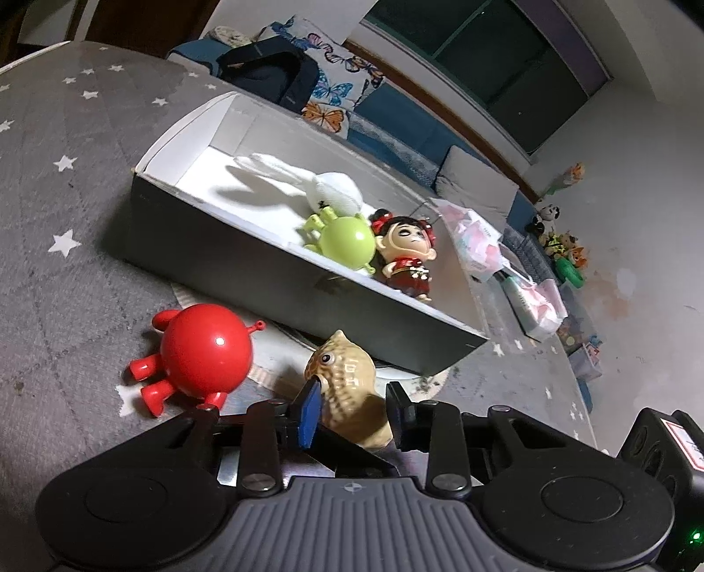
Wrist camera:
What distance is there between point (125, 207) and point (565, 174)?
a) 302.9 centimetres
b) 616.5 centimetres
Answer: a)
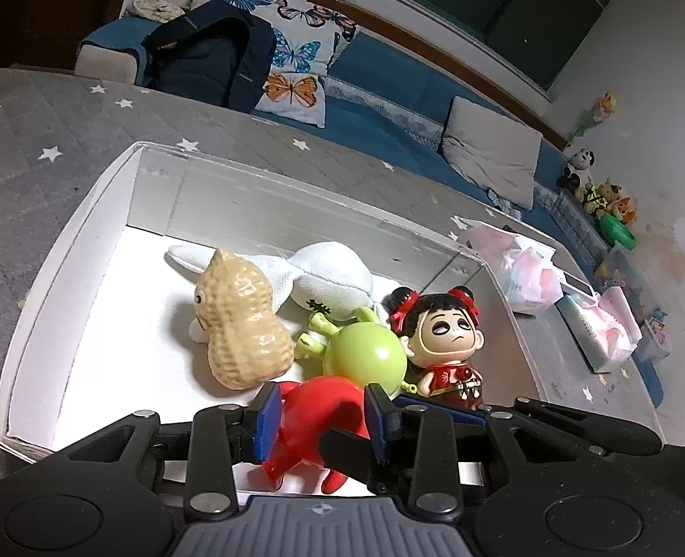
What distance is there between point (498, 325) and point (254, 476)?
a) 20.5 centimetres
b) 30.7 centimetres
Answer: a)
